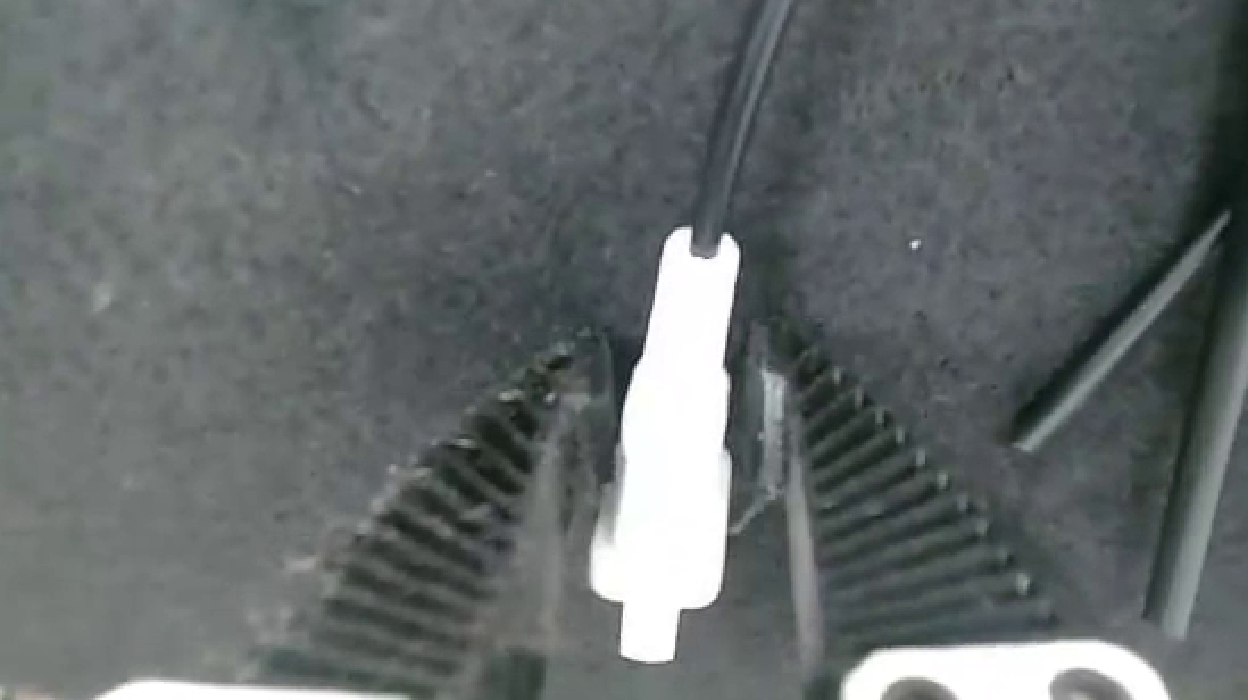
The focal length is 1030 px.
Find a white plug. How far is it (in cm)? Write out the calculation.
Pixel: (660, 535)
Edge pixels: (622, 441), (726, 450)
Size in the image = sqrt((726 - 622)^2 + (450 - 441)^2) = 104 px
True size ≈ 1.2 cm
Depth = focal length * true size / size in the image = 1030 * 1.2 / 104 = 11.9 cm
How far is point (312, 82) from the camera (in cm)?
10.5
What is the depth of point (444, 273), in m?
0.114
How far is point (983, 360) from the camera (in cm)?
12.1
